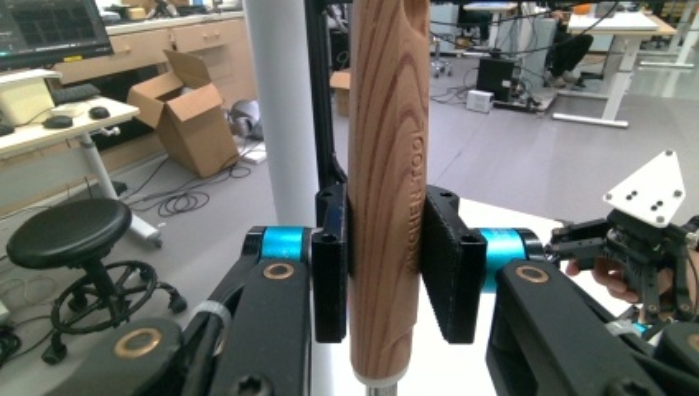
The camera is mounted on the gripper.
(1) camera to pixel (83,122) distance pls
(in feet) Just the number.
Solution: 4.2
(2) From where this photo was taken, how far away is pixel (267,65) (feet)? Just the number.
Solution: 0.4
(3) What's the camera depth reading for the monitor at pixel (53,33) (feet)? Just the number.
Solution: 4.4
